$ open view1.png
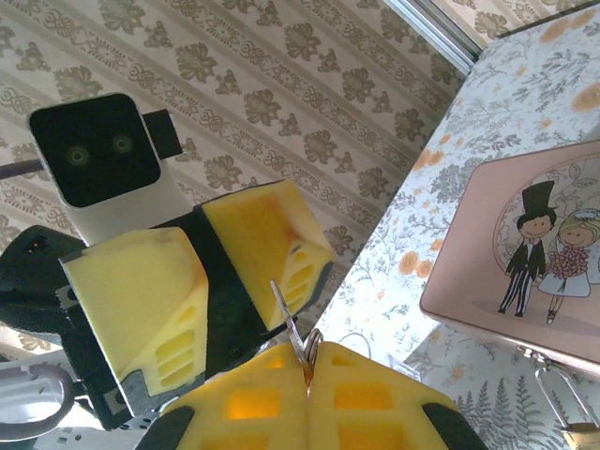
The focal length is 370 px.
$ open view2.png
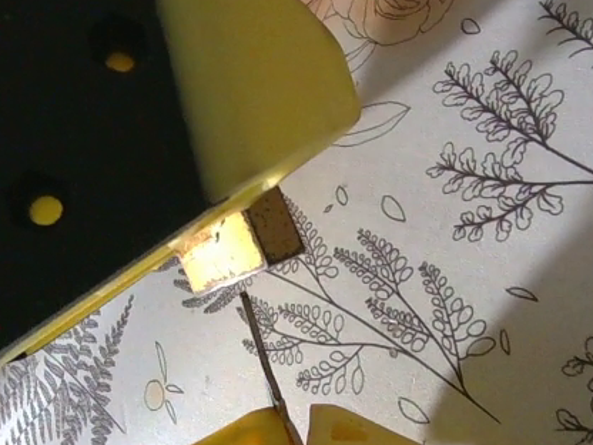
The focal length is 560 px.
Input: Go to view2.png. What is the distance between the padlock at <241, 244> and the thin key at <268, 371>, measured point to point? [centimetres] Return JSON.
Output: {"estimate_cm": 4.1}
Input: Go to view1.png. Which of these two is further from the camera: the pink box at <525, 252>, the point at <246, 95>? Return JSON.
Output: {"estimate": "point at <246, 95>"}
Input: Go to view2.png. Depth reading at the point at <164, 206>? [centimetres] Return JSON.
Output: {"estimate_cm": 5.4}
